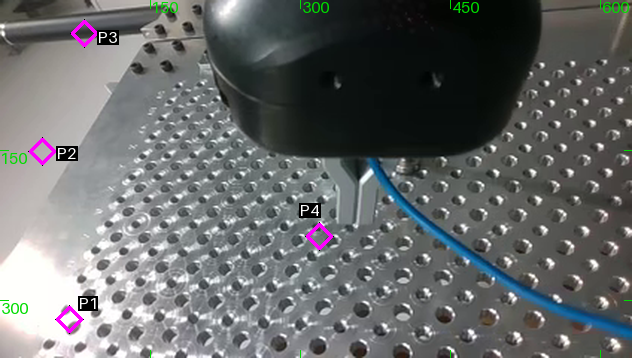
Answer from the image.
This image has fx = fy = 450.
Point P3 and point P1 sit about 43.2 centimeters from each other.
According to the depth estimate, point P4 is 26.4 centimeters from the camera.
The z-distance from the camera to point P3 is 56.1 centimeters.
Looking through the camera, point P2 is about 153.0 centimeters away.
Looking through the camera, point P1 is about 25.8 centimeters away.
